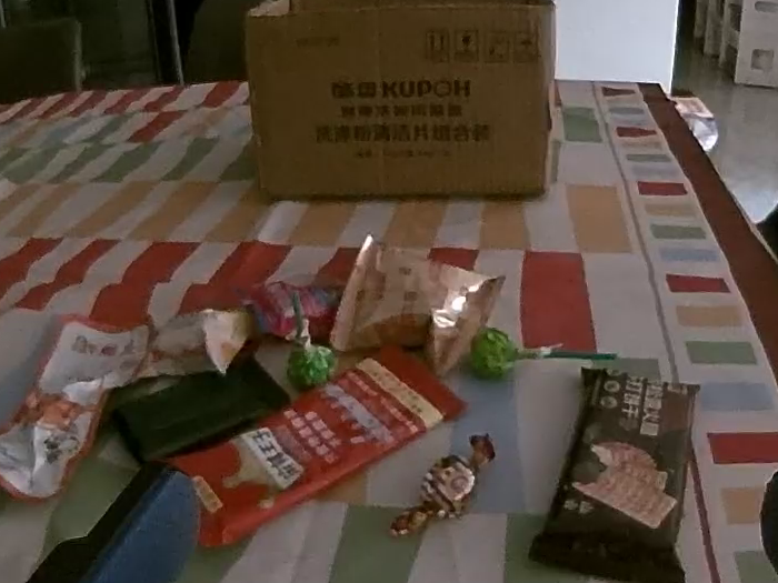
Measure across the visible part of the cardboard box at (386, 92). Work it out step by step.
Physical size ≈ 22.9 cm
Edge pixels: (249, 93), (552, 91)
Size in the image = √((552 - 249)² + (93 - 91)²) = 303 px
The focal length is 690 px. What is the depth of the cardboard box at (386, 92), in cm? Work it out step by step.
Distance from the camera = focal length × physical size / size in the image = 690 × 22.9 / 303 = 52.1 cm
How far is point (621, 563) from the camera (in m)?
0.249
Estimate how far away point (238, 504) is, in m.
0.269
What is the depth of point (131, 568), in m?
0.081
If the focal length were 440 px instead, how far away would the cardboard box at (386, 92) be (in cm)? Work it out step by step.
Distance from the camera = focal length × physical size / size in the image = 440 × 22.9 / 303 = 33.3 cm
